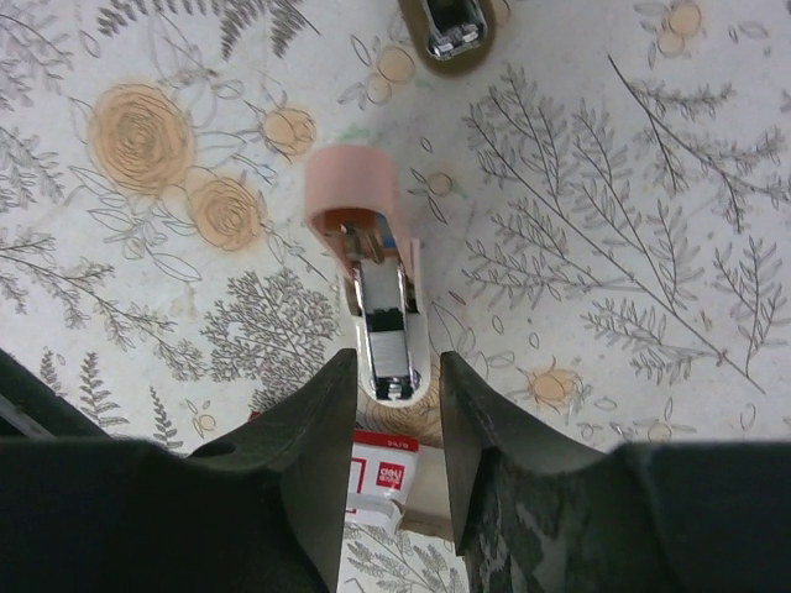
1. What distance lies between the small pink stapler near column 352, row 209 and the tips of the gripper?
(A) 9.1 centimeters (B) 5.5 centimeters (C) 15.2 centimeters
B
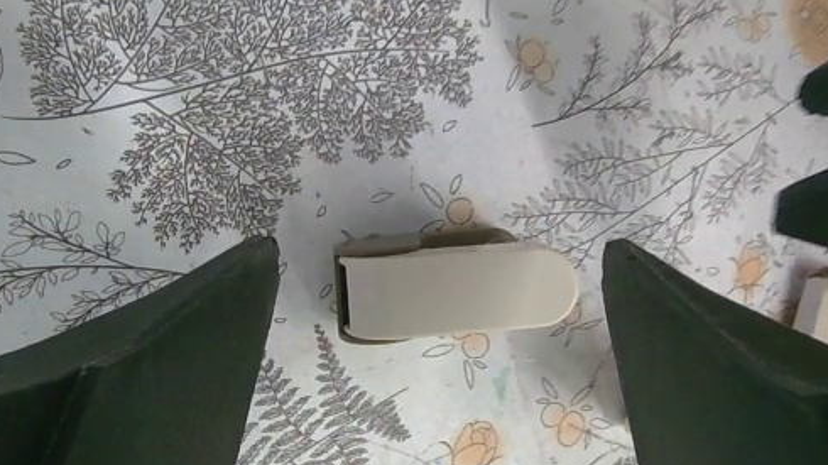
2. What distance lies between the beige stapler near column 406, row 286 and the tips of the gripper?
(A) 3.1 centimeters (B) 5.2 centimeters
A
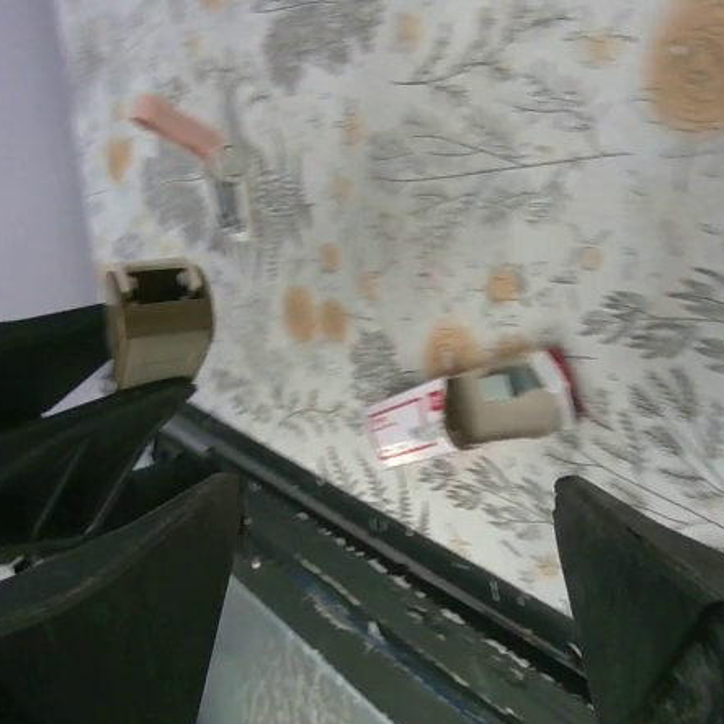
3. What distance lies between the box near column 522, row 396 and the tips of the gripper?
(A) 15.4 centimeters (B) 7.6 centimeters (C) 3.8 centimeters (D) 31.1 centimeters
A
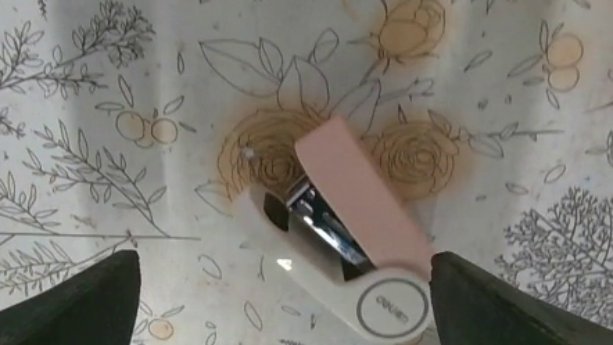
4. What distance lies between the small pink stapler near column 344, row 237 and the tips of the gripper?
2.0 centimeters
